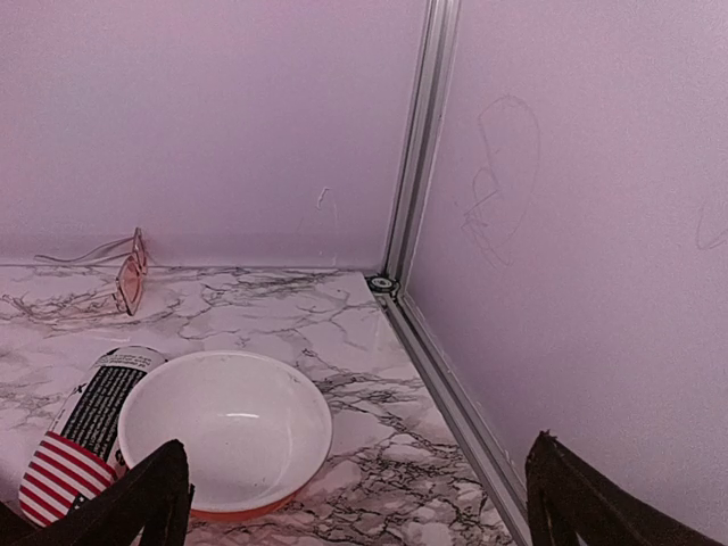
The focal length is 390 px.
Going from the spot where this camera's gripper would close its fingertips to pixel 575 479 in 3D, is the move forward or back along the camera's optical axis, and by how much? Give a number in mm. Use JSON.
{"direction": "back", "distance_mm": 24}

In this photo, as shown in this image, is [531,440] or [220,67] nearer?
[531,440]

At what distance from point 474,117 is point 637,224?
0.229 m

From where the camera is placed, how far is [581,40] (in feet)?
0.744

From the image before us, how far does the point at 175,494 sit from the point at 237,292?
346mm

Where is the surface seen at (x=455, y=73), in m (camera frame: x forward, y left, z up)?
(0.413, -0.119, 0.232)

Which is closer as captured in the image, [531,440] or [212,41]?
[531,440]

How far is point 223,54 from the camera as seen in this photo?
0.386m

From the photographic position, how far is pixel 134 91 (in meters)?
0.376

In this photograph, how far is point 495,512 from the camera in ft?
0.688

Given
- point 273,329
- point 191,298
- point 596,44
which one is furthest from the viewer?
point 191,298

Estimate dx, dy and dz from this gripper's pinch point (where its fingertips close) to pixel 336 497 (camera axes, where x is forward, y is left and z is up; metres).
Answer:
(0.121, 0.013, -0.088)

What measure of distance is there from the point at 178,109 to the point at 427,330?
39.2 centimetres

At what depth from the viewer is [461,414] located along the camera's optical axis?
0.316 m

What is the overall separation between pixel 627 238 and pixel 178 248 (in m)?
0.481

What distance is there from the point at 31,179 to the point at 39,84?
12.2 cm

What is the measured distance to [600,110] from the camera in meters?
0.222

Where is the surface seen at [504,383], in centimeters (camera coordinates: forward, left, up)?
(32.8, -13.5, -10.3)

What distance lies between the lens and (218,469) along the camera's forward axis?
0.673 ft

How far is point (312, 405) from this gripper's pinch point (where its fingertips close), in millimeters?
131

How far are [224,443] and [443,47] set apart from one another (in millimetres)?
463

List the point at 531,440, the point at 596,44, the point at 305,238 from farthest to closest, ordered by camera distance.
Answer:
the point at 305,238
the point at 531,440
the point at 596,44

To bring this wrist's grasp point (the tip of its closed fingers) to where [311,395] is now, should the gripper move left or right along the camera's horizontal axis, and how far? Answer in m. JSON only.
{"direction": "left", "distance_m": 0.027}

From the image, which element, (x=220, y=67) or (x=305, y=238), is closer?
(x=220, y=67)

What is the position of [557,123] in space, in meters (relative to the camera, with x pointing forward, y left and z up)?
(0.264, -0.159, 0.115)

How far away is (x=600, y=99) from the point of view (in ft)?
0.722

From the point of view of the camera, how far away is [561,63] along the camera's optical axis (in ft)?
0.827
